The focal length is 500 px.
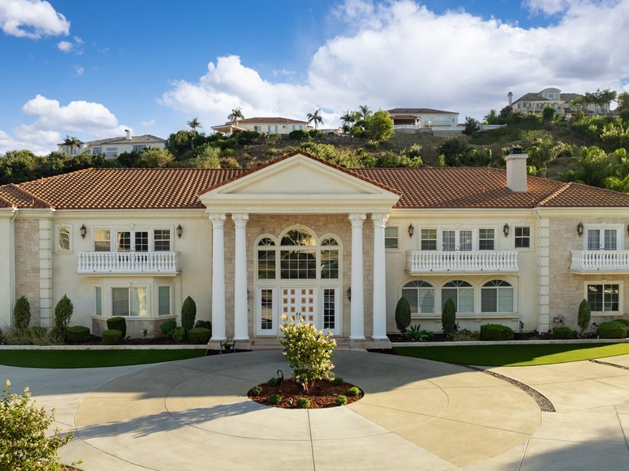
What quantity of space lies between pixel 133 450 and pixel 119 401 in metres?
3.89

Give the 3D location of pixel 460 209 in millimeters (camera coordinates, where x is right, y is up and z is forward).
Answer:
(7063, 1224, 24718)

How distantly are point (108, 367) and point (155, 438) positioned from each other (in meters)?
8.18

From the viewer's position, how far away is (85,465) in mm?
9660

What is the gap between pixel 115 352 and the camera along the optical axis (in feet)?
67.8

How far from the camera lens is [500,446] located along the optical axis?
36.1ft

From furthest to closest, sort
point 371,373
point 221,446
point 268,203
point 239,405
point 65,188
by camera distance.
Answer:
point 65,188
point 268,203
point 371,373
point 239,405
point 221,446

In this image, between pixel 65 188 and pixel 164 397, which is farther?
pixel 65 188

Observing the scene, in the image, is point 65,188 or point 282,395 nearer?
point 282,395

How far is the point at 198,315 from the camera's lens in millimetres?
23825

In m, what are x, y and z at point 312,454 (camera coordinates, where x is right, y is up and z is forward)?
(-0.04, -4.68, 10.46)

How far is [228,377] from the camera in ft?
54.6

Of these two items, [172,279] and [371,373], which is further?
[172,279]

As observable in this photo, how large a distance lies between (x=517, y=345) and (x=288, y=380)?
39.9ft

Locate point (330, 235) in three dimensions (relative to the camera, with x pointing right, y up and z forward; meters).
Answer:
(0.72, -0.03, 23.54)

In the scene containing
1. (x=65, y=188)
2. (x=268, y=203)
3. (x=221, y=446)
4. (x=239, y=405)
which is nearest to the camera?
(x=221, y=446)

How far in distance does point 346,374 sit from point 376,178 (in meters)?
13.7

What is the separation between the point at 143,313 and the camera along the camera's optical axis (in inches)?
917

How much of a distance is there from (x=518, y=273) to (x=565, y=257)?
7.95ft

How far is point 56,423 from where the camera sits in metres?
12.0

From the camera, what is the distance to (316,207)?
2189cm

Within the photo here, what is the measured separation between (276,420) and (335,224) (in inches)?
484

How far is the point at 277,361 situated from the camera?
1911 centimetres
